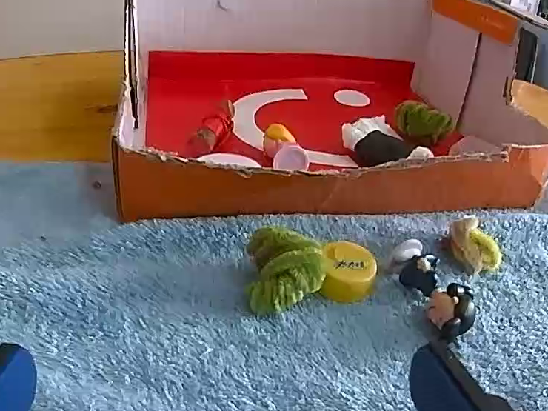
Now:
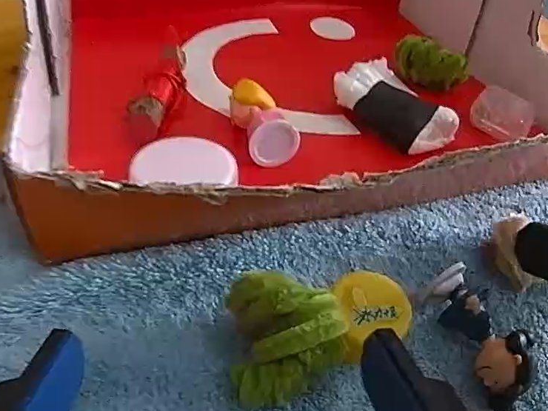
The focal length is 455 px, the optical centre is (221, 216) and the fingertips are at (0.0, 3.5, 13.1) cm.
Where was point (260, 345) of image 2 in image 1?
[265, 267]
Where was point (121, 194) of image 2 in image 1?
[187, 166]
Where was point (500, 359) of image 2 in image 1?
[442, 301]
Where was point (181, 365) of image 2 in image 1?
[213, 287]
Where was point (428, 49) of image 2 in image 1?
[420, 110]
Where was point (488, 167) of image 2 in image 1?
[449, 185]
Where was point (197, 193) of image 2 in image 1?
[234, 169]
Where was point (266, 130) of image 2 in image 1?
[285, 152]
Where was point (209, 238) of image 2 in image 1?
[240, 214]
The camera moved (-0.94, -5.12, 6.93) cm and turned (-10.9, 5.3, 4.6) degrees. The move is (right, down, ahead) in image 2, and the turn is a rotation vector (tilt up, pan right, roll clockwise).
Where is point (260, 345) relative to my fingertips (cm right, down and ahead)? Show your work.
Same point in image 1: (265, 267)
Lens distortion: small
With the camera's turn undone = (265, 267) rotated by (10.9, -5.3, -4.6) degrees = (223, 178)
Shift in y = 178 - 345 = -167 px
Pixels from centre = 178 - 216 = -38 px
Depth = (focal length · move down - pixels from centre · move ahead) / shift = (455 · (-5.12) - (-38) · 6.93) / (-167) = (-2329.6 - (-263.34)) / (-167) = -2066.26 / (-167) = 12.4 cm
Right of the camera = (x - centre x) · depth / focal length = (260 - 221) · 12.4 / 455 = 1.1 cm
Down from the camera = (y - centre y) · depth / focal length = (345 - 216) · 12.4 / 455 = 3.5 cm
From the fingertips = (right, down, depth) - fingertips = (1.1, 3.5, 12.4) - (0.0, 3.5, 13.1) = (1.1, 0.0, -0.7) cm
Would the fingertips close on that exact spot? yes
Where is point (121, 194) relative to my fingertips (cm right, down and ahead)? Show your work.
Same point in image 1: (187, 166)
Lens distortion: small
With the camera's turn undone = (187, 166) rotated by (10.9, -5.3, -4.6) degrees = (134, 79)
Shift in y = 79 - 194 = -115 px
Pixels from centre = 79 - 216 = -137 px
Depth = (focal length · move down - pixels from centre · move ahead) / shift = (455 · (-5.12) - (-137) · 6.93) / (-115) = (-2329.6 - (-949.41)) / (-115) = -1380.19 / (-115) = 12.0 cm
Right of the camera = (x - centre x) · depth / focal length = (121 - 221) · 12.0 / 455 = -2.6 cm
Down from the camera = (y - centre y) · depth / focal length = (194 - 216) · 12.0 / 455 = -0.6 cm
From the fingertips = (right, down, depth) - fingertips = (-2.6, -0.6, 12.0) - (0.0, 3.5, 13.1) = (-2.6, -4.1, -1.1) cm
Would the fingertips close on that exact spot? no
